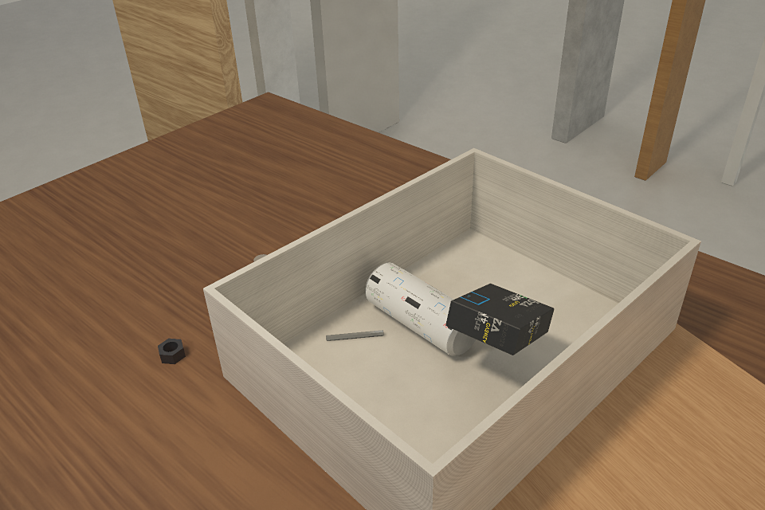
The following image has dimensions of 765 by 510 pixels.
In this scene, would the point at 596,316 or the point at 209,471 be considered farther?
the point at 596,316

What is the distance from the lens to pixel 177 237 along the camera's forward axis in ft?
3.105

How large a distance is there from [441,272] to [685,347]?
0.953 ft

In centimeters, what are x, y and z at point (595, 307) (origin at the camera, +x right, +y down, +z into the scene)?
(24.7, 6.2, 79.5)

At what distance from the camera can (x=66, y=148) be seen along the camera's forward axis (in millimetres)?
2606

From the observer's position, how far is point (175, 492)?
24.17 inches

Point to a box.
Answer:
(500, 318)

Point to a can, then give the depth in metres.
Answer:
(416, 307), 0.736 metres

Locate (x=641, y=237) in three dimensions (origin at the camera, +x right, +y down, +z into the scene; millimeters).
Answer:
(279, -19, 739)

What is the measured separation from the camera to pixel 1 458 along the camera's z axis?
650mm

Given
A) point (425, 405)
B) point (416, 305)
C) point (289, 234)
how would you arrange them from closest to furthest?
1. point (425, 405)
2. point (416, 305)
3. point (289, 234)

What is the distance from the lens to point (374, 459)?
536 mm

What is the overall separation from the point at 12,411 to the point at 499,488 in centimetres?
49.1

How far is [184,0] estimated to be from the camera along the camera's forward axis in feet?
4.996

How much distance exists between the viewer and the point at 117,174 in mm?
1095

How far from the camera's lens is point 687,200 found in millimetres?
2186

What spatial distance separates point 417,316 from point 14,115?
2.729 m

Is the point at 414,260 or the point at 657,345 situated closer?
the point at 657,345

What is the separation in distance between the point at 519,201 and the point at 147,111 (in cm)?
135.6
